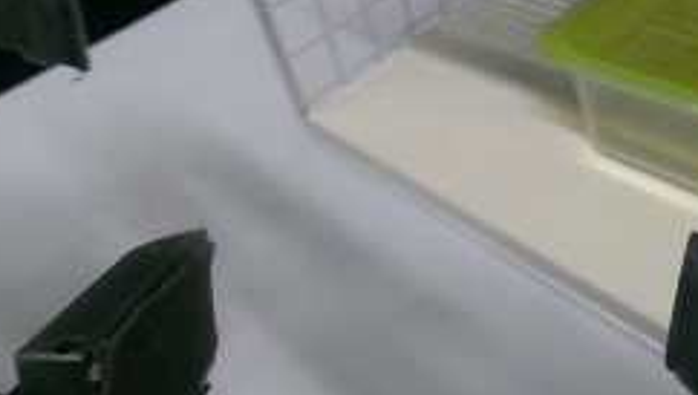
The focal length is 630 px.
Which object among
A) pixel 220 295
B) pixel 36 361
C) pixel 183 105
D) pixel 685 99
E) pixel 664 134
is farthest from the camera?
pixel 183 105

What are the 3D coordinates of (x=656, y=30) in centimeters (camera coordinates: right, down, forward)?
(12.6, -6.8, 25.4)

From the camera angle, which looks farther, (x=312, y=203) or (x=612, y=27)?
(x=312, y=203)

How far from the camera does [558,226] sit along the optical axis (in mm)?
230

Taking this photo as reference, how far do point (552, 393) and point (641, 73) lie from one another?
0.109m

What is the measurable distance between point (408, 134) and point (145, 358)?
0.758 feet

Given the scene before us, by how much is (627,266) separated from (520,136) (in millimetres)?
81

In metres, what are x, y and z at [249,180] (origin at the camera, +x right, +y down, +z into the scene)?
(-0.050, -0.008, 0.320)

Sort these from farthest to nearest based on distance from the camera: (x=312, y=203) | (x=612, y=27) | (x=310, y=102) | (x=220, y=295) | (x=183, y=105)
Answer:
(x=183, y=105), (x=310, y=102), (x=312, y=203), (x=220, y=295), (x=612, y=27)

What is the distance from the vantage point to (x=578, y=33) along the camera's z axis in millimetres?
228

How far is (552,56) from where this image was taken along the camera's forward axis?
22.1 cm

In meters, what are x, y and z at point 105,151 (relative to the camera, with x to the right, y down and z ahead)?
(-0.141, -0.026, 0.374)

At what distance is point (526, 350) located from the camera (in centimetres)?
21.2

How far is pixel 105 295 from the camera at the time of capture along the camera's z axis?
0.241 ft

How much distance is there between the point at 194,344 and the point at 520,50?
274 millimetres

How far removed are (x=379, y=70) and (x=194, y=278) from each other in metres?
0.270

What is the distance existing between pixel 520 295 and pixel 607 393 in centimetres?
4.8

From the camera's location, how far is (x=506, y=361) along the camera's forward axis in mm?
211

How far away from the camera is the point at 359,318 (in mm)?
240

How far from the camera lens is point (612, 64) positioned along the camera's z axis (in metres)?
0.210

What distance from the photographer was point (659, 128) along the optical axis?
21.5 centimetres

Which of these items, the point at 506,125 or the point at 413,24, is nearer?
the point at 506,125

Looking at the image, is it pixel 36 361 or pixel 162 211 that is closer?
pixel 36 361
